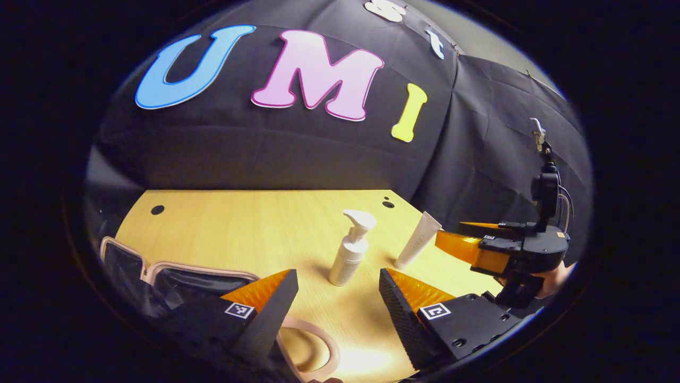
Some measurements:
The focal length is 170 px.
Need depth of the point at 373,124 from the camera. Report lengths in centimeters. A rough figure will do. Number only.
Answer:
55
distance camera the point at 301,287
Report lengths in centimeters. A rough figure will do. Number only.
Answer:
29
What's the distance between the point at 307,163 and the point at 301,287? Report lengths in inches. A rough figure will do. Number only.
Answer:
16
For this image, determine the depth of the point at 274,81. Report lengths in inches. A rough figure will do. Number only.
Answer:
13
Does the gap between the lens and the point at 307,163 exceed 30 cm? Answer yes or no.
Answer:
yes
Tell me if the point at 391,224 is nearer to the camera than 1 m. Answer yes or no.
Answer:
yes
